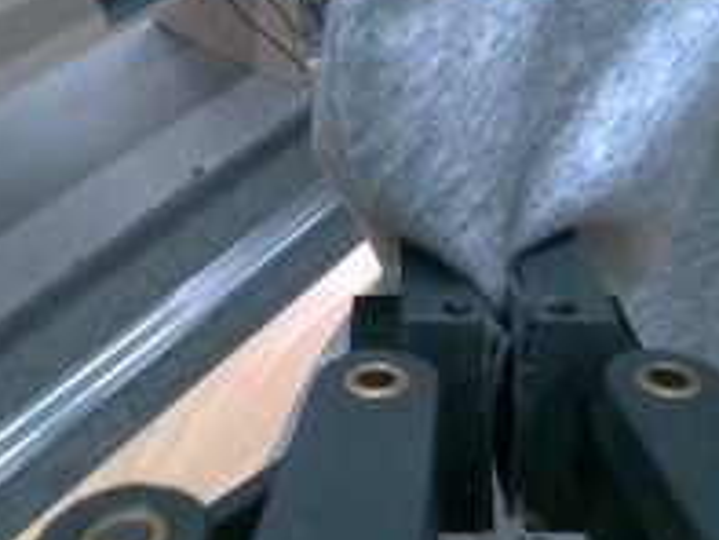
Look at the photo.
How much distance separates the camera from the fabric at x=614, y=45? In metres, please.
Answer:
I'd say 0.10 metres.
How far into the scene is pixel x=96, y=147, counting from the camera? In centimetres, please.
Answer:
Approximately 171 centimetres.
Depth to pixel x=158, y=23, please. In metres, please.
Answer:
Estimated at 2.03 metres.
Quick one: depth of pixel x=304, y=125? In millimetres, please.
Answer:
That's 1668 millimetres.
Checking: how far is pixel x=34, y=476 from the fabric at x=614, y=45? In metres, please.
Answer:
roughly 1.26 metres
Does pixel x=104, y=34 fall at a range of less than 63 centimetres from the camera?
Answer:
No
